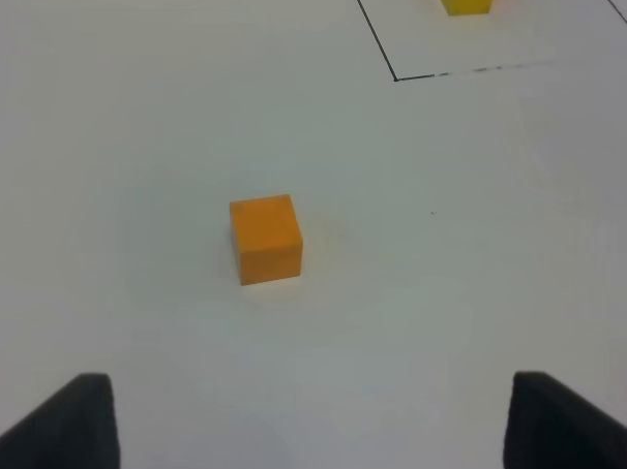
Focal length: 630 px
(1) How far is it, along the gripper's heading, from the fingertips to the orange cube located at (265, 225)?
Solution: 25.9 centimetres
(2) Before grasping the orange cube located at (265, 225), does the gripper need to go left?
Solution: yes
